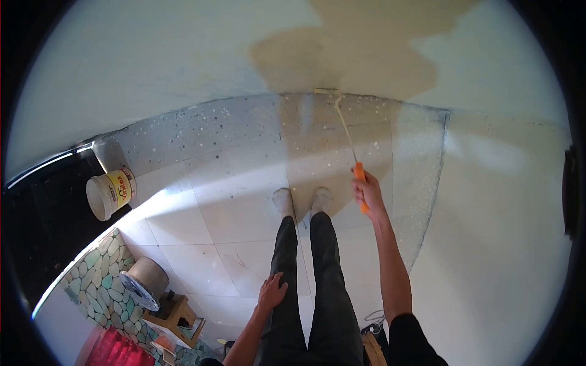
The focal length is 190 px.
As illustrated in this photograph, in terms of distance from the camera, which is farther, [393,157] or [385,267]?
[393,157]

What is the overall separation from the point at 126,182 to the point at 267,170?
106.2cm

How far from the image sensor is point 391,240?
15.80 inches

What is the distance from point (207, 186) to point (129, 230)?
3.492 ft

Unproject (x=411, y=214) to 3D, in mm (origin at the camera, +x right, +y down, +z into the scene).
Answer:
(820, 145, 1065)

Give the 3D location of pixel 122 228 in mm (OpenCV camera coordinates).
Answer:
(-1586, 339, 1225)

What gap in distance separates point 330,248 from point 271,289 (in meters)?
0.303

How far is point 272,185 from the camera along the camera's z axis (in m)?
1.020

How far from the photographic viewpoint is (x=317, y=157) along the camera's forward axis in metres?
0.956

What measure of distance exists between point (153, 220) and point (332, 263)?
135.2 cm

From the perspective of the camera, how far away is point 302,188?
102.1 cm

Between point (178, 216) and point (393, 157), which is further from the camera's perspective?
point (178, 216)

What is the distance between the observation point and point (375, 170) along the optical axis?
97.5 centimetres

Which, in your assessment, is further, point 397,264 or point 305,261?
point 305,261

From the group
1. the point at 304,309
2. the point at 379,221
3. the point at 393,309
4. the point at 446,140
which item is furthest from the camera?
the point at 446,140

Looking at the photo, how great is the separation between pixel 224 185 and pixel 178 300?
142.7cm

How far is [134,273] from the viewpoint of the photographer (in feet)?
3.514

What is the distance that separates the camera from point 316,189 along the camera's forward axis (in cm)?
101.6

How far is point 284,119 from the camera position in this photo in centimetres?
89.0

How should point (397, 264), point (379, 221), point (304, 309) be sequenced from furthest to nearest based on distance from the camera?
point (304, 309)
point (379, 221)
point (397, 264)

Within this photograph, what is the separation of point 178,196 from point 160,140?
1.288ft

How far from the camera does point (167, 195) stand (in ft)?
3.650

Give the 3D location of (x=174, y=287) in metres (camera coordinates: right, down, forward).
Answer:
(-1.136, 0.938, 1.428)
